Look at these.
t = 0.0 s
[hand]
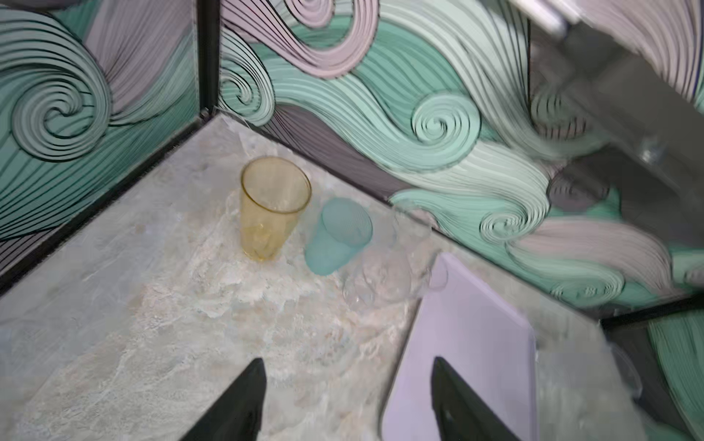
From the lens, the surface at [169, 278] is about 0.324 m away.
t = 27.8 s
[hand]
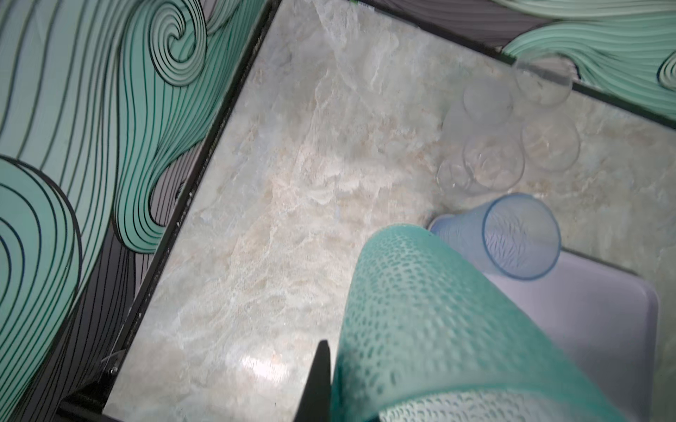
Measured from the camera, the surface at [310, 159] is 0.388 m away.
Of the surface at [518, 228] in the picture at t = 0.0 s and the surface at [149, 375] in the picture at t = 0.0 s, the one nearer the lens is the surface at [149, 375] in the picture at t = 0.0 s.
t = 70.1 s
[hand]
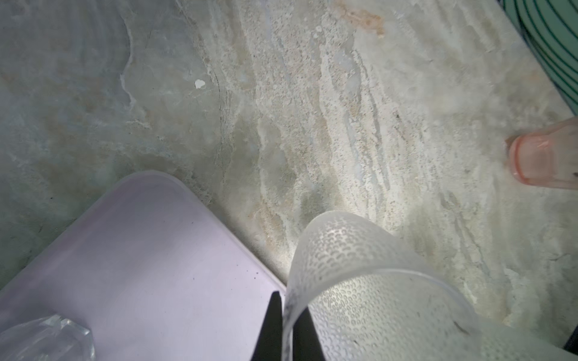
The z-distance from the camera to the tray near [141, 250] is 0.161 m.
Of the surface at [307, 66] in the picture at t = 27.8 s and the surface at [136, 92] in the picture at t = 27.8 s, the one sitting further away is the surface at [307, 66] in the picture at t = 27.8 s.
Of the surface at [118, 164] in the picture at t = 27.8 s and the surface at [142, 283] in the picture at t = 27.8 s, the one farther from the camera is the surface at [142, 283] in the picture at t = 27.8 s.
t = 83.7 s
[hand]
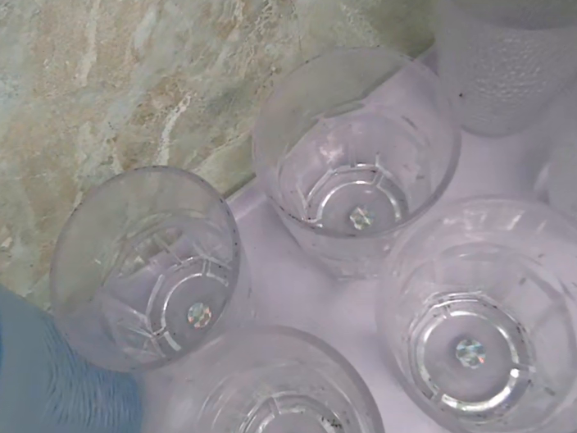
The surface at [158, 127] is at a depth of 0.363 m.
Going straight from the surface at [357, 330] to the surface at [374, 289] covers 0.022 m.
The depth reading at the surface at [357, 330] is 0.292 m.
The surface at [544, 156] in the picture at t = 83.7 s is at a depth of 0.313 m.
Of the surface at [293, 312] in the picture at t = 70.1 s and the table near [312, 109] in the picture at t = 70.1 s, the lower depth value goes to the surface at [293, 312] in the picture at t = 70.1 s.
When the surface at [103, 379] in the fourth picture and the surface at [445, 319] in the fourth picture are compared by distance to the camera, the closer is the surface at [103, 379] in the fourth picture.
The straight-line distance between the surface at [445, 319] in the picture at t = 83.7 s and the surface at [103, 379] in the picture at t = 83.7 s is 0.170 m.
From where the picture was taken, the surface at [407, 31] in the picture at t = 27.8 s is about 0.430 m away.
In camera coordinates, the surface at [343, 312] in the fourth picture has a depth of 0.297 m.
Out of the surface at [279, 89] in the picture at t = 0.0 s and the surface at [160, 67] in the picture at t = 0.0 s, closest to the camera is the surface at [160, 67] in the picture at t = 0.0 s.
